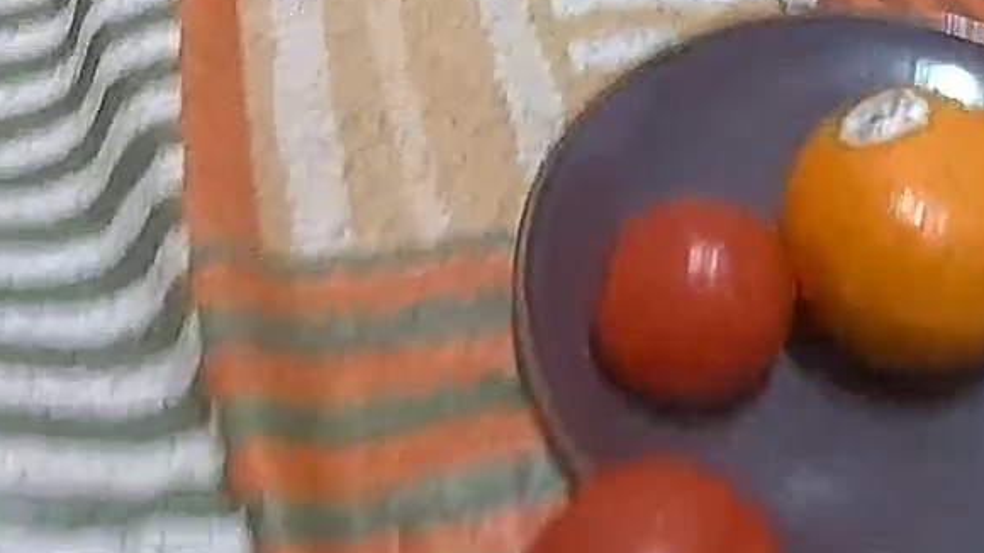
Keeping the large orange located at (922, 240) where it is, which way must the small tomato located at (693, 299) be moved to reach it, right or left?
Right
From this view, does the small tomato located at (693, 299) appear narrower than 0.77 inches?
No
